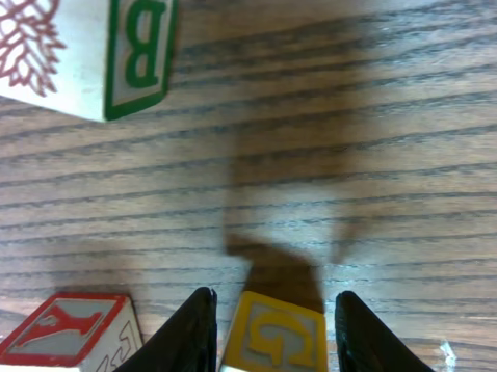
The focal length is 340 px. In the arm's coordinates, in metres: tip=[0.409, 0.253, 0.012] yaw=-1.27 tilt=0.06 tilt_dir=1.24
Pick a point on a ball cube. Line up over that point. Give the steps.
Ball cube: pixel (68, 54)
Where the gripper would land: (288, 270)
Offset right in the image ≈ -0.038 m
Offset up in the image ≈ 0.067 m
Image right, in the arm's axes = (cos(yaw), sin(yaw)) = (cos(-1.27), sin(-1.27)) = (0.296, -0.955)
Image up, in the arm's axes = (-sin(yaw), cos(yaw)) = (0.955, 0.296)
Move = offset right * image right + offset up * image up = -0.038 * (0.296, -0.955) + 0.067 * (0.955, 0.296) = (0.053, 0.056) m
New position = tip + move = (0.409, 0.253) + (0.053, 0.056) = (0.462, 0.309) m
Distance to move = sqrt(0.053^2 + 0.056^2) = 0.077 m
Lined up to begin with (within 0.02 m)? 0.077 >= 0.02, so no
